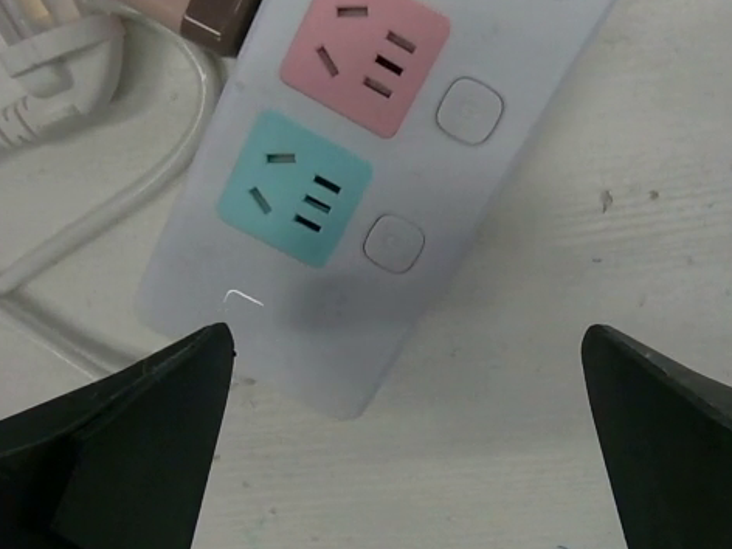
depth of the spot at pixel (x=380, y=261): 7 inches
camera range to the spot at pixel (x=537, y=222): 8 inches
the spot at pixel (x=334, y=424) z-depth: 9 inches
the spot at pixel (x=276, y=320) camera depth: 7 inches
closer to viewer the spot at pixel (x=329, y=517) vs the spot at pixel (x=532, y=273): the spot at pixel (x=532, y=273)
